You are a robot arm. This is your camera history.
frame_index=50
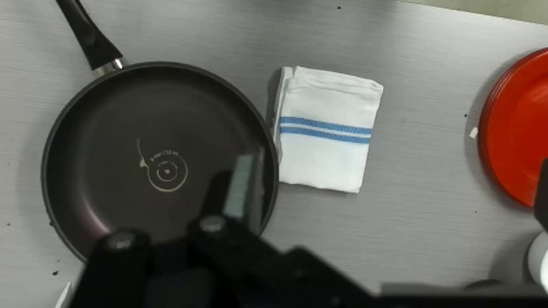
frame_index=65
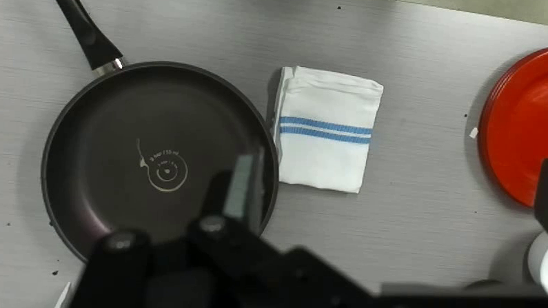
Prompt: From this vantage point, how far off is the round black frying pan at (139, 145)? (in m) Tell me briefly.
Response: I'd say 0.706 metres.

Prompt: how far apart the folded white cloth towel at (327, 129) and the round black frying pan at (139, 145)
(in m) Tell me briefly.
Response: It's about 0.260 metres.

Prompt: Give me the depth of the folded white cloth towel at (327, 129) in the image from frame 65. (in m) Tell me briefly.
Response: Approximately 0.711 metres.

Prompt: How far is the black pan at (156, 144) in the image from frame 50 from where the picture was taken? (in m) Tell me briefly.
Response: Looks like 0.708 metres.

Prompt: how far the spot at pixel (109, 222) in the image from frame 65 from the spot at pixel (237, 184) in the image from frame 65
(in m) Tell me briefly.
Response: Somewhere around 0.623 metres.

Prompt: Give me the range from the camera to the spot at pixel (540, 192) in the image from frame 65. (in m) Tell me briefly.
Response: It's about 0.157 metres away.

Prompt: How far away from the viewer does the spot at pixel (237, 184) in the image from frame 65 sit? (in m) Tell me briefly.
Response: Around 0.138 metres.

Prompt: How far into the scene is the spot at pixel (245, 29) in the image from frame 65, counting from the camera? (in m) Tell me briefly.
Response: Depth: 0.707 metres.

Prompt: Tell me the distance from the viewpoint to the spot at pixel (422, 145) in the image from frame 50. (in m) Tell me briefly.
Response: 0.747 metres or so.

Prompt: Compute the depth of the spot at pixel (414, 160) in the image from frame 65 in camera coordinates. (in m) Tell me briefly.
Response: I'd estimate 0.750 metres.

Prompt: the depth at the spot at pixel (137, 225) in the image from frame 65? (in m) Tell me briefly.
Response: It's roughly 0.721 metres from the lens.

